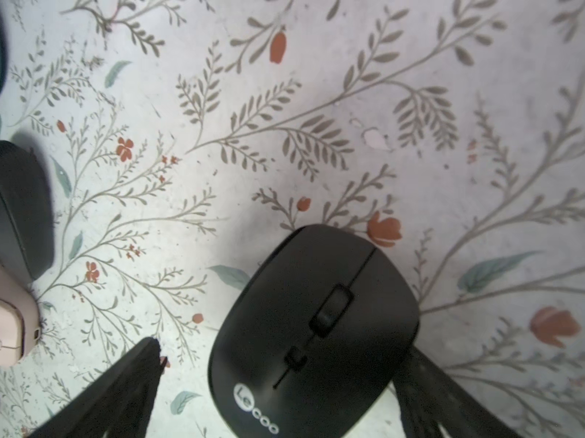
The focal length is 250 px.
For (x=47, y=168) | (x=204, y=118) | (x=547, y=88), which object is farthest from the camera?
(x=47, y=168)

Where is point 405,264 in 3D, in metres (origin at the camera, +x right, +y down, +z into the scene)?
(0.043, 0.016, 0.098)

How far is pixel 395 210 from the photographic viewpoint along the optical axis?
0.097m

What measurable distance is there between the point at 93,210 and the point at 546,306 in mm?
230

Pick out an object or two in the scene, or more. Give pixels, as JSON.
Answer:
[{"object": "lone black mouse", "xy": [315, 329]}]

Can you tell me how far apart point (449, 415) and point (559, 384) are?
1.99 inches

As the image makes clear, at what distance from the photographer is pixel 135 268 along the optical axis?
0.150 m

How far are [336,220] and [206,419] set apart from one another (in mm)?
140

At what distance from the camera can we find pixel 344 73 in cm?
9.6

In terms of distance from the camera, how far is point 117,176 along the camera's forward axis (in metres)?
0.144

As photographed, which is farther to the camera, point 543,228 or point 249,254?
point 249,254

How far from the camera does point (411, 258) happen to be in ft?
0.318

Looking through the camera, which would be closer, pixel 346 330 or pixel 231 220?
pixel 346 330

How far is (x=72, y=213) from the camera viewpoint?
0.541ft

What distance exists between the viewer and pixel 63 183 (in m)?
0.163

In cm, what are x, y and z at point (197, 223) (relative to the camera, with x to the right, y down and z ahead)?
(-5.1, 0.2, 12.9)

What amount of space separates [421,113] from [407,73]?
0.046 feet

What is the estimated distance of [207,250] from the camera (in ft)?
0.426
